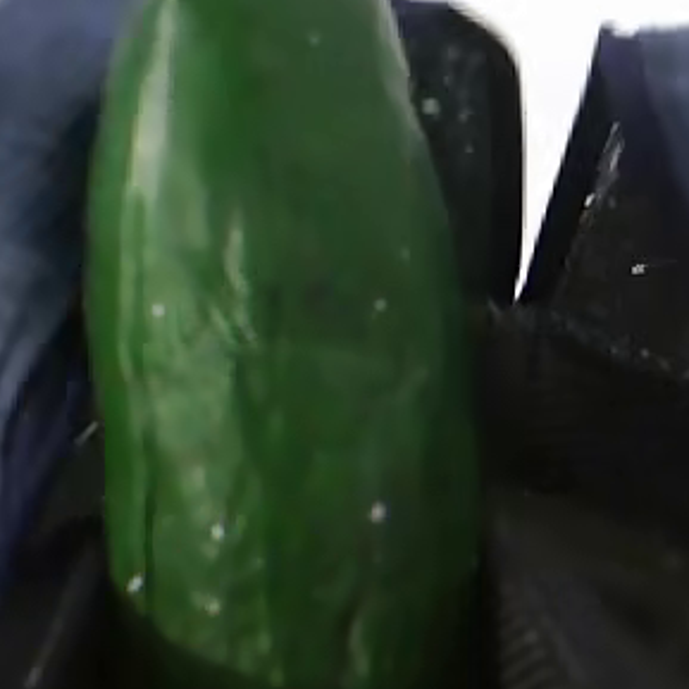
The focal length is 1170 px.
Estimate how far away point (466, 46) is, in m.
0.150
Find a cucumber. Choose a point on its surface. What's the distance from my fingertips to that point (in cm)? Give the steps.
Where the fingertips would meet: pixel (290, 583), depth ≈ 12.1 cm
Cucumber: pixel (277, 315), depth ≈ 9.2 cm
Ahead = object depth − fingertip depth = 9.2 − 12.1 = -2.9 cm
Right of the fingertips ≈ -0.1 cm
Down from the fingertips ≈ -2.7 cm
Straight-line distance = √(ahead² + right² + down²) = √((-2.9)² + (-0.1)² + (-2.7)²) = 4.0 cm
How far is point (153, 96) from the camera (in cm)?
9.5
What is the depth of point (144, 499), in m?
0.094
